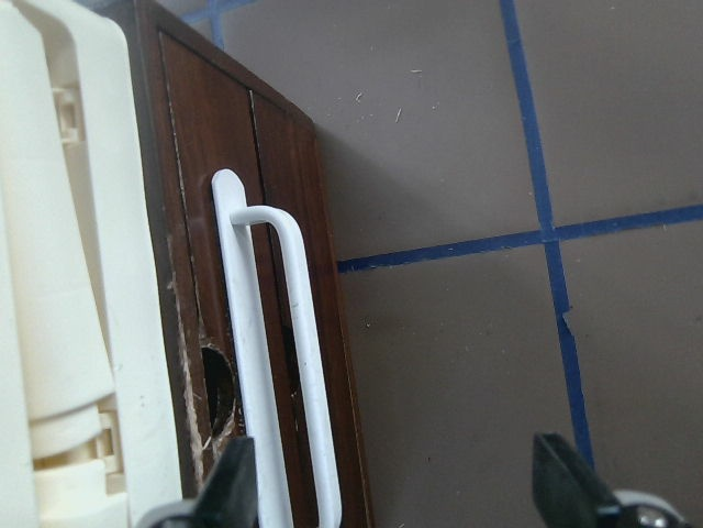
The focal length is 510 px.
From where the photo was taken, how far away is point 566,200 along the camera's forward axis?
0.35 m

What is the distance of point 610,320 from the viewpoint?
0.34m

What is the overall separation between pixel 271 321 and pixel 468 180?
0.18 m

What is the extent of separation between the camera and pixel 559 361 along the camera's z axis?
1.157ft

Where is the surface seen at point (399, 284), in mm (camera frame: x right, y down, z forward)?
(35, 14, 388)

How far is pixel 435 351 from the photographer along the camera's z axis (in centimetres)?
37.9

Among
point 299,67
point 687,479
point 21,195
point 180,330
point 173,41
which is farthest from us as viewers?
point 299,67

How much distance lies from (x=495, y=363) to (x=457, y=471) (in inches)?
3.33

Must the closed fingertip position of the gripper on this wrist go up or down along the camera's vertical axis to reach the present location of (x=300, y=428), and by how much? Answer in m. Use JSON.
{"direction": "down", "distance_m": 0.033}

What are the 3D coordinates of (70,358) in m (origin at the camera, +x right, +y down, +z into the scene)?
(-0.091, 0.030, 0.164)

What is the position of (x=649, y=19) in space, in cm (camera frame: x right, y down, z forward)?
(19.8, -16.5, 33.9)

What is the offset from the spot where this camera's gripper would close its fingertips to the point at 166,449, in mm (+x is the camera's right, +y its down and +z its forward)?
(-83, 11, 32)

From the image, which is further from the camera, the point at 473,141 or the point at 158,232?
the point at 473,141

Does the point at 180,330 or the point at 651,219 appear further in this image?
the point at 651,219

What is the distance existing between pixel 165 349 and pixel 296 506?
0.12m

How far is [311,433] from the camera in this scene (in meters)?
0.23

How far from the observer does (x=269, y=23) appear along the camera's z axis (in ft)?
1.40

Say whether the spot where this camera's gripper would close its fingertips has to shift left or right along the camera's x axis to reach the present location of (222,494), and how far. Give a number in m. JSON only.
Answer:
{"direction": "left", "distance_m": 0.043}

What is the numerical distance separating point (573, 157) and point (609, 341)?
12.7 centimetres

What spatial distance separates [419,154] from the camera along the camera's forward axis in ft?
1.26

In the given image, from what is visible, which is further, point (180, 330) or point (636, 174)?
point (636, 174)

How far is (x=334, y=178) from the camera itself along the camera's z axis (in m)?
0.41

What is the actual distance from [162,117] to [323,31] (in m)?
0.24

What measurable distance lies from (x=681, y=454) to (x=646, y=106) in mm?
230

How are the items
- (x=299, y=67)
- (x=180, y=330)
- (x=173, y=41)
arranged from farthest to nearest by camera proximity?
(x=299, y=67)
(x=173, y=41)
(x=180, y=330)

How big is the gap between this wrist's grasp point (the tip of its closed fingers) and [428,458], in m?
0.24

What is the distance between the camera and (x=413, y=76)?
38.7 cm
